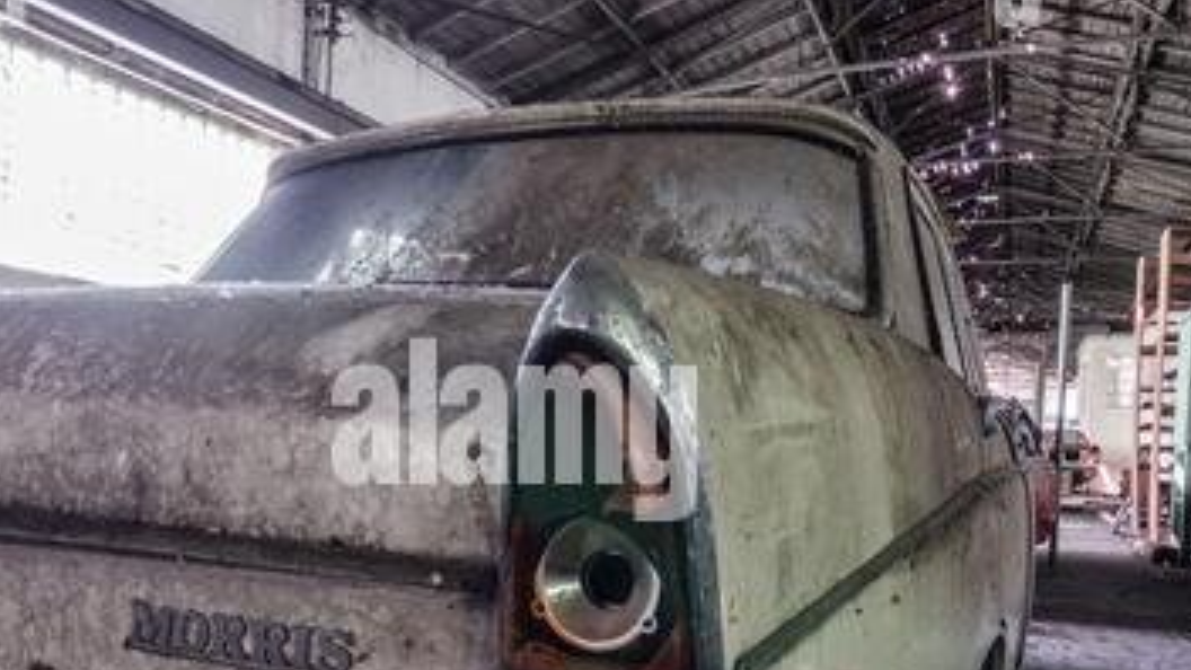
Question: How long is the rear window glass at pixel (566, 214) in actual size?
Answer: roughly 1.12 m

Question: How far does the side window glass at pixel (935, 289) lie from the point of view of this shot?
Answer: roughly 2.84 m

Question: depth from camera for the rear window glass at pixel (566, 214)
Answer: roughly 2.60 m

